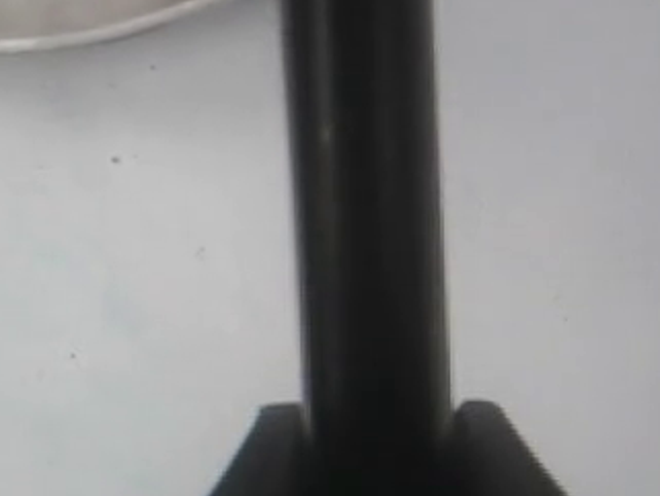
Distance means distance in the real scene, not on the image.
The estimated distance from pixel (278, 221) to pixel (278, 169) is 1.2 cm.
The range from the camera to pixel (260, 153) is 22.8 cm.
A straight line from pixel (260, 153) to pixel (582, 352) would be 8.4 cm long.
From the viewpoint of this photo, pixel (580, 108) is 21.1 cm away.
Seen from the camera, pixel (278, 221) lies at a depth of 23.0 cm.
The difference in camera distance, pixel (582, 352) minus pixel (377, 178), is 11.8 cm.
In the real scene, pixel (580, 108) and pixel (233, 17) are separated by 7.8 cm, point to point.
